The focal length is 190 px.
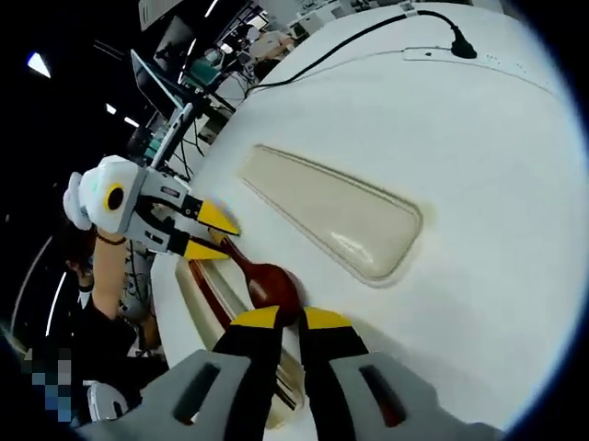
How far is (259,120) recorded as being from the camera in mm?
360

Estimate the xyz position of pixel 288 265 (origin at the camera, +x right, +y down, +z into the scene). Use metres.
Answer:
(-0.002, 0.041, 0.167)

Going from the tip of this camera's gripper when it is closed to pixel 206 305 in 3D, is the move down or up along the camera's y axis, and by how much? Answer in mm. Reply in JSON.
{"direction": "down", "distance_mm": 55}

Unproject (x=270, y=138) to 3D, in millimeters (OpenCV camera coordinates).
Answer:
(-34, -130, 290)

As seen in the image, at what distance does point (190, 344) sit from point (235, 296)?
13.4cm

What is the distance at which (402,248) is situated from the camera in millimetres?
112

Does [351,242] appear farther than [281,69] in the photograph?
No

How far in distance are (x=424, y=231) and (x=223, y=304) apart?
0.201 metres

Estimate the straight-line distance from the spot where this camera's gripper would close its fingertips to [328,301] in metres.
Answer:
0.016

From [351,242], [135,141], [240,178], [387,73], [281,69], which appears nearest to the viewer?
[351,242]

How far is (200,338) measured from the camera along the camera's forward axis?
7.99 inches

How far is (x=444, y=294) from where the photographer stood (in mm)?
82

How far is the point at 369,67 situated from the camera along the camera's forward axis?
0.694 ft

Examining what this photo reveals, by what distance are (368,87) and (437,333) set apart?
10.56 inches

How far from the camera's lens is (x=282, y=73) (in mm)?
435

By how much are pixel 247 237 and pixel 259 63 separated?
221.7 cm

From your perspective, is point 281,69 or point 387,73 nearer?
point 387,73

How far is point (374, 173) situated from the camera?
0.149 meters

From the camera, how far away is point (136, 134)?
8.577ft

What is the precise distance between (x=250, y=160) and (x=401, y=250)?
0.258m

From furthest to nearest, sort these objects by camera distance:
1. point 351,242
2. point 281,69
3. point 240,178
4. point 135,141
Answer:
point 135,141 → point 281,69 → point 240,178 → point 351,242

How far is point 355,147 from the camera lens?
0.172 m

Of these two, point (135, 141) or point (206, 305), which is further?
point (135, 141)

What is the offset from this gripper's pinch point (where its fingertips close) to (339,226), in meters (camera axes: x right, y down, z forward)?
(0.027, -0.050, 0.023)

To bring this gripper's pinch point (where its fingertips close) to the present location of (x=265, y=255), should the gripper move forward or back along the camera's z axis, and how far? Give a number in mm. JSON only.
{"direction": "forward", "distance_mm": 62}

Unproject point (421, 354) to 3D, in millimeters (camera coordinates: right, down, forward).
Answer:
(77, 80, 75)

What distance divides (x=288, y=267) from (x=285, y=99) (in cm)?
31.9
